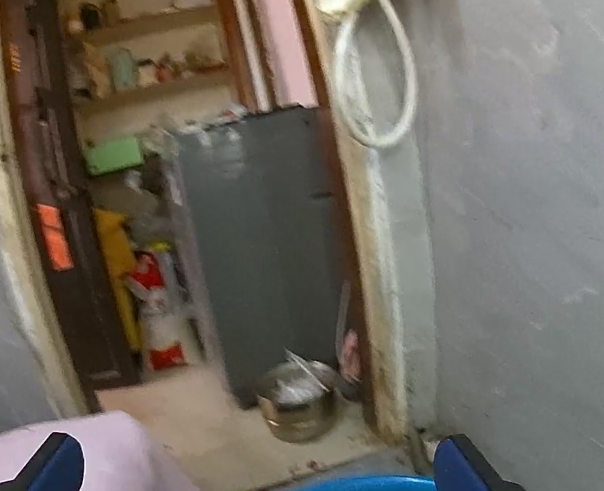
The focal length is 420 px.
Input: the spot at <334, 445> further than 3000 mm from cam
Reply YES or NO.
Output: NO
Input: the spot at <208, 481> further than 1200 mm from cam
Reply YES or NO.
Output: NO
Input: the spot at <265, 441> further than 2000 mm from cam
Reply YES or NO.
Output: NO
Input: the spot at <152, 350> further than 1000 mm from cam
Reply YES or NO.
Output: YES
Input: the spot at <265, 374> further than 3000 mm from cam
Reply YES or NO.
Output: NO
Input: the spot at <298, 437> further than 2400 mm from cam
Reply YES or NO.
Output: NO
